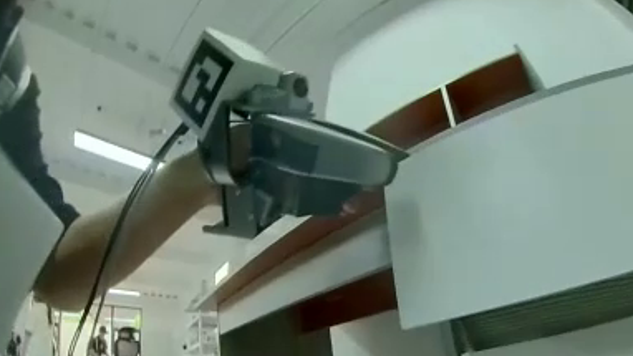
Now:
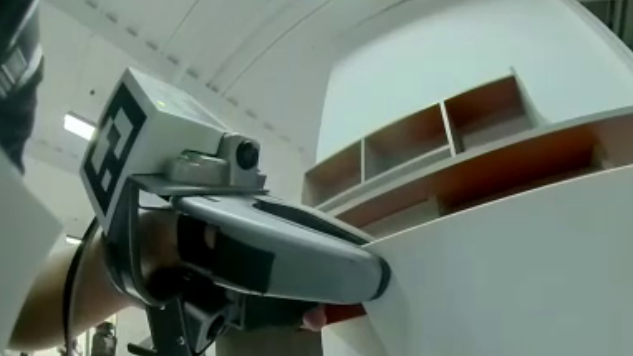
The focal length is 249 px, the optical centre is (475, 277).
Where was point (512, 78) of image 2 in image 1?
[517, 56]
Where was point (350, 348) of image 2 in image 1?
[360, 348]
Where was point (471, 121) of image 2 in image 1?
[475, 105]
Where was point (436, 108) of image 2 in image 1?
[438, 93]
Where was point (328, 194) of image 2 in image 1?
hidden
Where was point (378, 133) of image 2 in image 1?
[380, 124]
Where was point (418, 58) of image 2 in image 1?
[418, 45]
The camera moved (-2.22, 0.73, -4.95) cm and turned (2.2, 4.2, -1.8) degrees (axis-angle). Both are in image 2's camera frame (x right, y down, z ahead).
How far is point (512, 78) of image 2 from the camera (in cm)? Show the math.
In image 1: (517, 56)
Lens distortion: too large to triangulate
Depth: about 67.0 cm
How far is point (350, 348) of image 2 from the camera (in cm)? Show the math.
In image 1: (360, 348)
Lens distortion: too large to triangulate
Depth: about 75.0 cm
